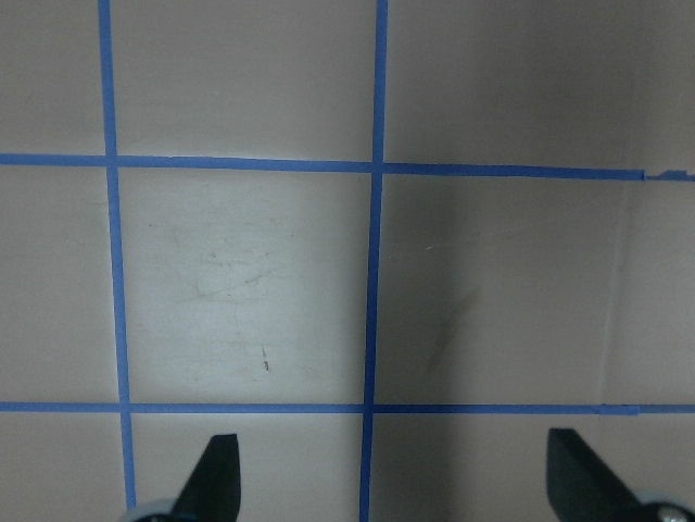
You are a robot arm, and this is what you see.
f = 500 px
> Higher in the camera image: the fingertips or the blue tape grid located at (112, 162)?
The blue tape grid located at (112, 162)
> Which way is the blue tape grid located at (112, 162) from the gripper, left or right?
Left
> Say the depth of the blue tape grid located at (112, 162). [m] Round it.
0.46m
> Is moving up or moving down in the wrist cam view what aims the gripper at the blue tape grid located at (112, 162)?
Up
